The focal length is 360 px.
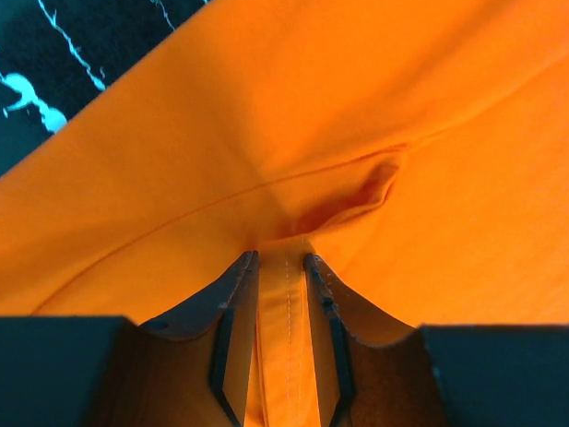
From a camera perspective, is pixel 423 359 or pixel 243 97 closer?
pixel 423 359

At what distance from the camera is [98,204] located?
146mm

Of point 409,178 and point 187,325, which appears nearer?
point 187,325

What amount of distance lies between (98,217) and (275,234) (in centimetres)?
7.4

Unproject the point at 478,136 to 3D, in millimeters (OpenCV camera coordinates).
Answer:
(87, -34, 161)

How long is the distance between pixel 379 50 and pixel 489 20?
4.4cm

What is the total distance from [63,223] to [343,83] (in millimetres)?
128

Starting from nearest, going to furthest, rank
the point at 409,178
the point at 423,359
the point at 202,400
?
the point at 423,359
the point at 202,400
the point at 409,178

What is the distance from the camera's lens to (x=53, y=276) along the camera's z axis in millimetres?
151

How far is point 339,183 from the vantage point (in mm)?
156

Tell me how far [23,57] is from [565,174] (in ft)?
0.779

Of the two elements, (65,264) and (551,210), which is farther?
(551,210)

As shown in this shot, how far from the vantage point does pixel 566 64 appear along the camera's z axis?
153 millimetres

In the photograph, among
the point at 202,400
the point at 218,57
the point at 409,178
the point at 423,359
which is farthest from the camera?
the point at 409,178

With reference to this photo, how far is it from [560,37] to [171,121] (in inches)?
6.31

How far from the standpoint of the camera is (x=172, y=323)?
0.075m

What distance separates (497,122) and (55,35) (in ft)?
0.595

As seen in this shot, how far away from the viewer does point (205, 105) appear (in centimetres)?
13.9

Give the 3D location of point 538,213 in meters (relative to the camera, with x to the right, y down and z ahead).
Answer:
(0.128, 0.000, 0.178)

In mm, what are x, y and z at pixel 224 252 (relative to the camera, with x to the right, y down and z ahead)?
(-27, 17, 160)

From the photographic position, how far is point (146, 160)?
143mm

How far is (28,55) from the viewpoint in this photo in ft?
0.426

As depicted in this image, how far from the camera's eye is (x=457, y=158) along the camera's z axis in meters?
0.163
